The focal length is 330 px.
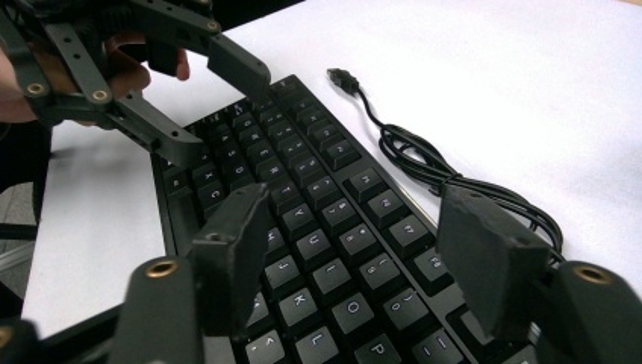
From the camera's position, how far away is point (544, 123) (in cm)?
20.7

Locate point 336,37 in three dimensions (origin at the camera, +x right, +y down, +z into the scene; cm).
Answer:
(1.7, -14.8, 33.6)

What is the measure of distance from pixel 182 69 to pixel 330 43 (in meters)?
0.157

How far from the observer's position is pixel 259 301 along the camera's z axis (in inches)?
5.75

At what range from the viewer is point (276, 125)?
227 millimetres

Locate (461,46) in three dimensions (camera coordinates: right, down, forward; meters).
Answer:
(0.121, -0.117, 0.283)

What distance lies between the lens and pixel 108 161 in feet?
0.886

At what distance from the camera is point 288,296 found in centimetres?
14.6

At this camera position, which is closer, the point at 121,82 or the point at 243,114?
the point at 121,82

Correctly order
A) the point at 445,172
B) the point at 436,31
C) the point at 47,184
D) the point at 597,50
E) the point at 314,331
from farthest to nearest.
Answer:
the point at 436,31 > the point at 47,184 > the point at 597,50 > the point at 445,172 > the point at 314,331

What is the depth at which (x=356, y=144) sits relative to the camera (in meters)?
0.201

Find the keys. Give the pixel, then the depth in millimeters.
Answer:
(356, 251), 151 millimeters

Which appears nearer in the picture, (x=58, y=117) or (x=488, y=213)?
(x=488, y=213)

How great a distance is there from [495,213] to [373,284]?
71mm

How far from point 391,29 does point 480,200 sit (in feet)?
0.939

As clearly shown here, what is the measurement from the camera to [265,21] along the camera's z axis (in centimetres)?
39.7

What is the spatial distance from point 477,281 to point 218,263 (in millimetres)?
61

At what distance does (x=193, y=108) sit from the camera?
0.969 ft
